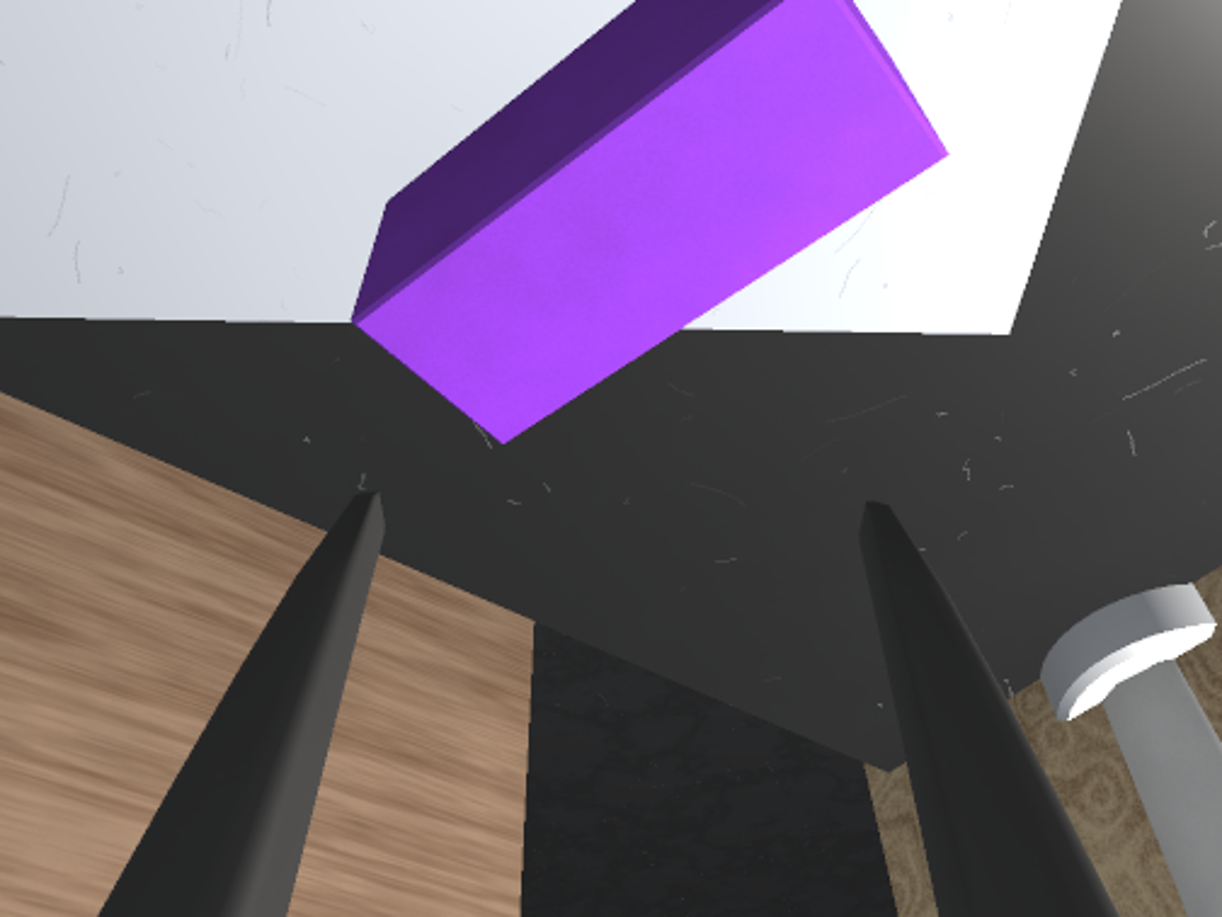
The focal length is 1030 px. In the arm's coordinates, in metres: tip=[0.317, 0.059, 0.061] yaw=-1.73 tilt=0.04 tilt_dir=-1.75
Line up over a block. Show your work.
Block: pixel (643, 178)
Spot straight below the gripper: (612, 259)
Gap right in the picture ~ 0.006 m
Gap up in the picture ~ 0.019 m
Picture right, in the arm's axes = (cos(yaw), sin(yaw)) = (cos(-1.73), sin(-1.73)) = (-0.159, -0.987)
Picture up, in the arm's axes = (-sin(yaw), cos(yaw)) = (0.987, -0.159)
Move = gap right * picture right + gap up * picture up = 0.006 * (-0.159, -0.987) + 0.019 * (0.987, -0.159) = (0.018, -0.009) m
Target = tip + move = (0.317, 0.059) + (0.018, -0.009) = (0.335, 0.050) m
Length of the move = sqrt(0.018**2 + (-0.009)**2) = 0.02012 m
Lined up before moving (within 0.02 m)? 0.02012 >= 0.02, so no
